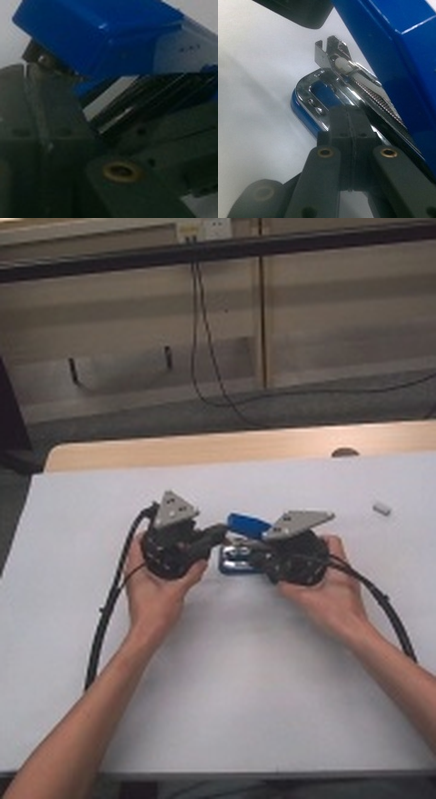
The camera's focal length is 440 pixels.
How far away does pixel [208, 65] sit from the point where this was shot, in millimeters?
The depth is 182 mm.
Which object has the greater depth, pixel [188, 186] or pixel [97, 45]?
Farther: pixel [188, 186]
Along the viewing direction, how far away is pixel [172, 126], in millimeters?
It's 141 mm away.
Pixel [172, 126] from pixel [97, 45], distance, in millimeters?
My estimate is 48 mm.
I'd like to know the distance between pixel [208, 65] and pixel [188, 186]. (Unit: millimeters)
Best guess: 62 mm.
